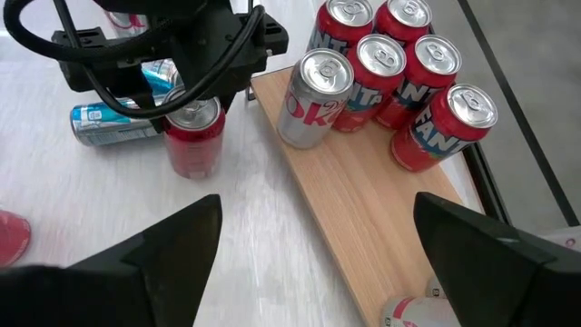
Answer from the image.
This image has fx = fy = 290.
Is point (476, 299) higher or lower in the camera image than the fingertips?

Lower

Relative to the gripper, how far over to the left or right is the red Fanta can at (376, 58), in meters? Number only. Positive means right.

0.079

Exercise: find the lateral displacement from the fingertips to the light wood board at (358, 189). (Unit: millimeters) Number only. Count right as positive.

78

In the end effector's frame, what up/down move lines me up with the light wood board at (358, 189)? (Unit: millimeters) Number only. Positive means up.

-109

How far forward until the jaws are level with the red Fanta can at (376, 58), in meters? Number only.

0.224

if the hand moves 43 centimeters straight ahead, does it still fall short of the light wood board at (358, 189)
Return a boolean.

False

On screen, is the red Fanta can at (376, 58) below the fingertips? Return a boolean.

False

